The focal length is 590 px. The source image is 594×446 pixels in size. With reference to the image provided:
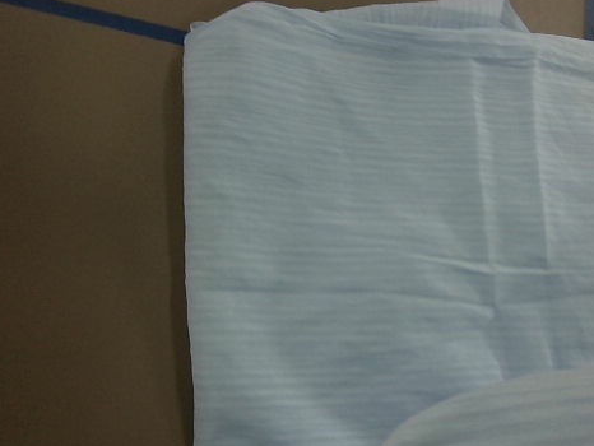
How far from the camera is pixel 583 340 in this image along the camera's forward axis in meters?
0.37

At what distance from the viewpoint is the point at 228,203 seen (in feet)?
1.18

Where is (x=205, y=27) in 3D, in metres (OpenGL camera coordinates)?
(-0.057, 0.123, -0.373)

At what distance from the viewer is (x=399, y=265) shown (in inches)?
14.29

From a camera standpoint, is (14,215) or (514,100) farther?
(514,100)

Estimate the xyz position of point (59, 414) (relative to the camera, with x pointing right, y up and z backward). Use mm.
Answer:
(-127, -103, -330)

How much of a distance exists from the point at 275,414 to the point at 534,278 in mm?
182

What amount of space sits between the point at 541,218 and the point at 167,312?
0.789 ft

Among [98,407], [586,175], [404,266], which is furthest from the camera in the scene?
[586,175]

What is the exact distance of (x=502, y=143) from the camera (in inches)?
15.04

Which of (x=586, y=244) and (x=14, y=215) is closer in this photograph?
(x=14, y=215)

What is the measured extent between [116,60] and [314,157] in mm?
135

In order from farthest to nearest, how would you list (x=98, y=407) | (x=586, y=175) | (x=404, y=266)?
(x=586, y=175)
(x=404, y=266)
(x=98, y=407)

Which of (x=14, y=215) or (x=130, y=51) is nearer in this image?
(x=14, y=215)

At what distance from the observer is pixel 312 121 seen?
371 millimetres

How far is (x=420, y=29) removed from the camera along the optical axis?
1.284 ft

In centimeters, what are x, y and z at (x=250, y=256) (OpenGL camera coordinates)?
(-2.7, -2.0, -35.5)

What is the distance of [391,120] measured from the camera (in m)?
0.38

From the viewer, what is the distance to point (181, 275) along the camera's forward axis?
350mm

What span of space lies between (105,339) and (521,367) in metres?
0.25

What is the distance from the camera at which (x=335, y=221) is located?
36.3 centimetres

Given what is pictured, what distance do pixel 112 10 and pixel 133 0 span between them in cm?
1.4

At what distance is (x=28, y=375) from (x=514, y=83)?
34.5cm
